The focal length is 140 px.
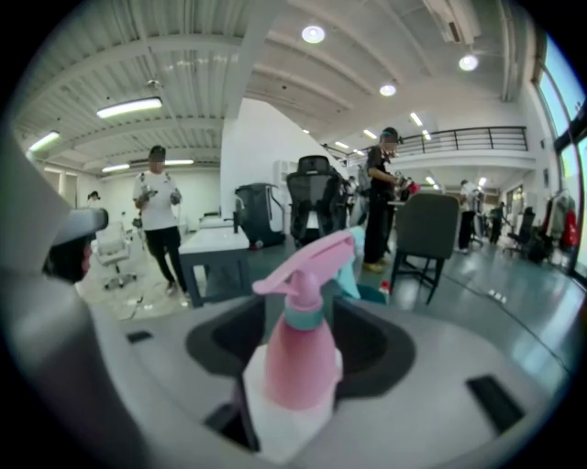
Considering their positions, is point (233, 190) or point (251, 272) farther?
point (233, 190)

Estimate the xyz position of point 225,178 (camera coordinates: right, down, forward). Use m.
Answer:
(-1.332, -0.931, 2.238)

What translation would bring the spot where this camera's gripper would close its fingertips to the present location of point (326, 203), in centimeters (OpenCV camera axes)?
(25.5, -28.6, 111.5)

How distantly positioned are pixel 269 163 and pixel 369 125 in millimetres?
5169

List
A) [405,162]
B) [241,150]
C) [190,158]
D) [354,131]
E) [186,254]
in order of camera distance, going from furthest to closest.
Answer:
[354,131] > [405,162] > [190,158] > [241,150] > [186,254]

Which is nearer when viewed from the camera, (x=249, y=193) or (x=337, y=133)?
(x=249, y=193)

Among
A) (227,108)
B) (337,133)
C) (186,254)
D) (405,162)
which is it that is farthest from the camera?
(337,133)

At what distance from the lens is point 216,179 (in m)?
4.83

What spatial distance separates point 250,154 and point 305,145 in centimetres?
178.0

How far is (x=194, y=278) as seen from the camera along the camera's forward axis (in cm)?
67.0

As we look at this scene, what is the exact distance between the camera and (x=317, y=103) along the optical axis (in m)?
5.26

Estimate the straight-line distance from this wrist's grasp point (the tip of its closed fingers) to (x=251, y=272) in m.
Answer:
1.44

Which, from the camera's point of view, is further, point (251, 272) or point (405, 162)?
point (405, 162)

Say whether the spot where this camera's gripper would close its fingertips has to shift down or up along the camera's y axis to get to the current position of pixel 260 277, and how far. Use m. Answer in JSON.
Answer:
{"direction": "down", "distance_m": 0.426}

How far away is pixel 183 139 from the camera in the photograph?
8.595 feet

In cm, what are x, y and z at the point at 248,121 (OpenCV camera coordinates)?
(-126.9, -271.6, 281.6)

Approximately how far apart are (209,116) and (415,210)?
3558 millimetres

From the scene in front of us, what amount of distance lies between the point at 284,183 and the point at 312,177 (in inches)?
96.15

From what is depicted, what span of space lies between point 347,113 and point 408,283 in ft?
26.50

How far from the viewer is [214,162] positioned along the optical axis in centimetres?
463.3

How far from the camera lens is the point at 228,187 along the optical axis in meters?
2.30

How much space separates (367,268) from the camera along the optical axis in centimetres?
143.4

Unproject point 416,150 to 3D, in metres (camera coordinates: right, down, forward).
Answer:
(4.525, -3.022, 3.861)

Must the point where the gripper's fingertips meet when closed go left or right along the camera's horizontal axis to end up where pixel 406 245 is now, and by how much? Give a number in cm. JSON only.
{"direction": "right", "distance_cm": 71.6}

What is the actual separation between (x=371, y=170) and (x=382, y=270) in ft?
3.60

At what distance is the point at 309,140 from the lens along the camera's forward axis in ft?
12.76

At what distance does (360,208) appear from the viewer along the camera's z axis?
4.881ft
